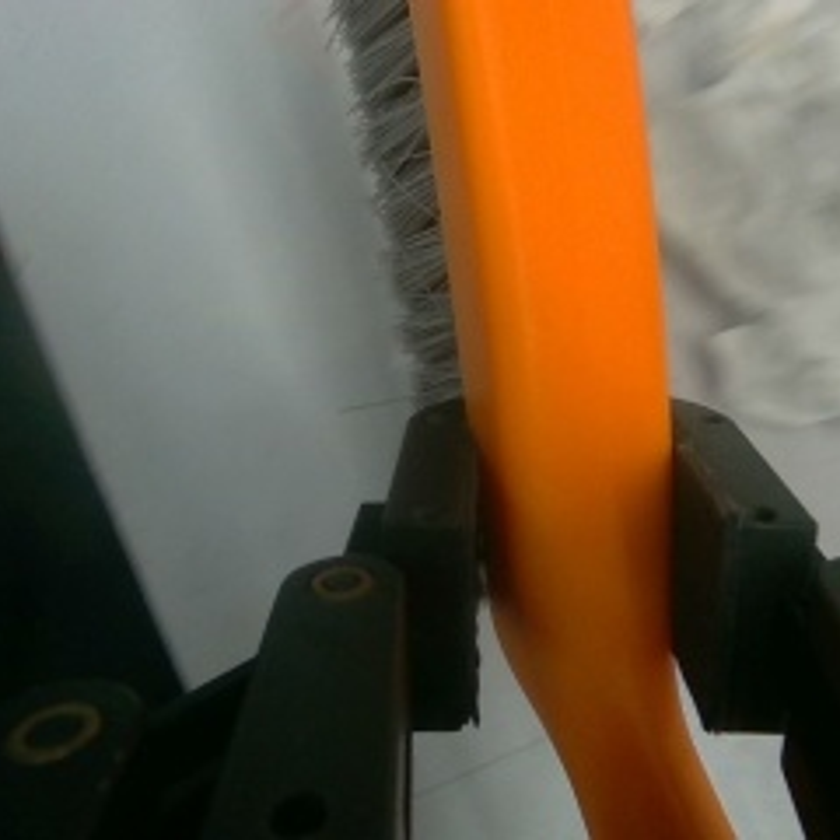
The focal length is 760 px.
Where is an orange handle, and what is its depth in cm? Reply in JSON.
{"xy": [530, 78], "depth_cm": 7.9}
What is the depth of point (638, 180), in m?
0.084
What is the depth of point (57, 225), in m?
0.183
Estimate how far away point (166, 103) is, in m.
0.186
